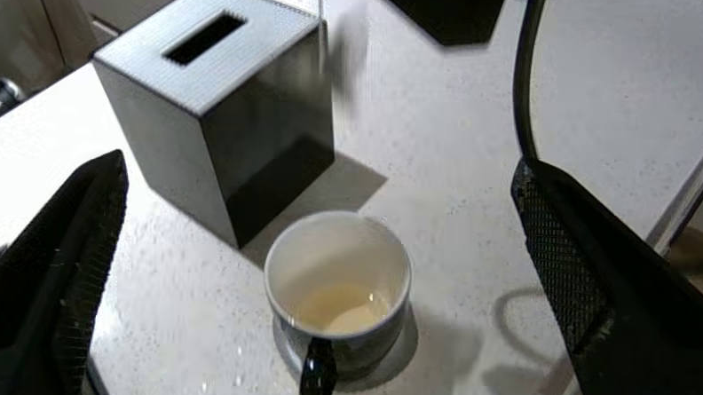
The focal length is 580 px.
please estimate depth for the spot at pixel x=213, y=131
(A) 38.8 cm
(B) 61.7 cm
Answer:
(A)
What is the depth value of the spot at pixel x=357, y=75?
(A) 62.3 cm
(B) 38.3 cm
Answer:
(A)
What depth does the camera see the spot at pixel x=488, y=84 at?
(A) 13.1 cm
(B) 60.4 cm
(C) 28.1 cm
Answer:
(B)
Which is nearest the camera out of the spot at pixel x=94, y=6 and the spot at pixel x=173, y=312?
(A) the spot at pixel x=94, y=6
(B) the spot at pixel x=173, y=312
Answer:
(B)
